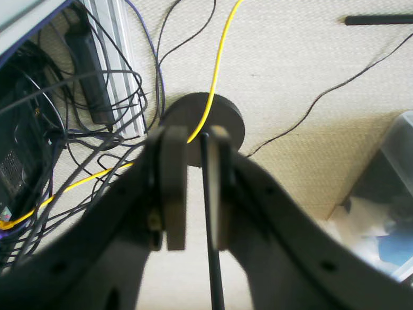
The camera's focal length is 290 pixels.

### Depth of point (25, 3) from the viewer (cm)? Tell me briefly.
Maybe 22.8 centimeters.

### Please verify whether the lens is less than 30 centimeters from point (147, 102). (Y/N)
N

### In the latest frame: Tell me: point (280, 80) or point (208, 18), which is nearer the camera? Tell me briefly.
Point (208, 18), I think.

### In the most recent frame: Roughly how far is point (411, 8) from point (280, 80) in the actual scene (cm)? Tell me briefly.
Best guess: 27.7 centimeters.

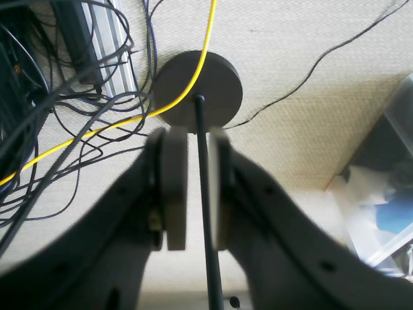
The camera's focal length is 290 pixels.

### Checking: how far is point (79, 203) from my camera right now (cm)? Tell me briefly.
About 101.2 centimeters from the camera.

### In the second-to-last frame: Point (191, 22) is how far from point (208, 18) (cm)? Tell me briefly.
Around 3.4 centimeters, point to point.

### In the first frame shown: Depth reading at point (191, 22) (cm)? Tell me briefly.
The camera is 57.9 centimeters from point (191, 22).

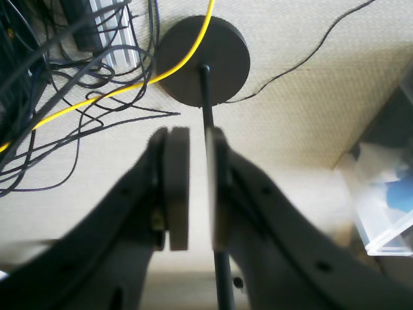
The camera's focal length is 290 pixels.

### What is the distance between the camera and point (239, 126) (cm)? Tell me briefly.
It's roughly 83.9 centimeters from the lens.

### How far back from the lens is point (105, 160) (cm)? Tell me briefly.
Approximately 91.9 centimeters.

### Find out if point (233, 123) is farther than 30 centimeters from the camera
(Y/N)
Y

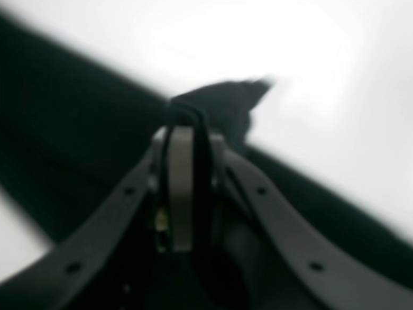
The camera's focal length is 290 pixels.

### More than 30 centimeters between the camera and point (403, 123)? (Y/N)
N

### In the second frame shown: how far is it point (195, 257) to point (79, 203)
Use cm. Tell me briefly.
Estimated: 63.5 centimeters.

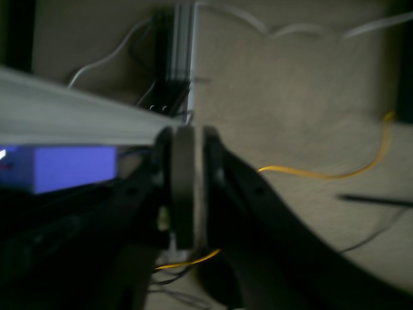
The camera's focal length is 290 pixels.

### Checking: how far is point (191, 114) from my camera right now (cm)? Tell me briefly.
84.4 centimeters, roughly.

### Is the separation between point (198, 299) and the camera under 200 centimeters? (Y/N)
Y

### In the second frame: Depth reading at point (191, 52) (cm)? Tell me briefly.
Maybe 63.7 centimeters.

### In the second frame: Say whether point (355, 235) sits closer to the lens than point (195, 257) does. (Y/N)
Y

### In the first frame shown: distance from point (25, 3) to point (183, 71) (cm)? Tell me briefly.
roughly 43.4 centimeters

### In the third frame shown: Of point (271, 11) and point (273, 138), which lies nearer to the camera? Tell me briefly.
That would be point (271, 11).

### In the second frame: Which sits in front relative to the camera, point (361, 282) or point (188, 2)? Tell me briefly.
Point (361, 282), by the look of it.

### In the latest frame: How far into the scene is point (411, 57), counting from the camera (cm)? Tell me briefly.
The depth is 76.6 centimeters.

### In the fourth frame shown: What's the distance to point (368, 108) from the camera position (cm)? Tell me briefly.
24.9 centimeters, roughly.

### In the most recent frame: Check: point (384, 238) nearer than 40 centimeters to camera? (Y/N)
N

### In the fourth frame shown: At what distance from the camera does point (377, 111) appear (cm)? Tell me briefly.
Its depth is about 24.7 centimeters.

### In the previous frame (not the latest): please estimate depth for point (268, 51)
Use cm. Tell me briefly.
27.9 centimeters or so.

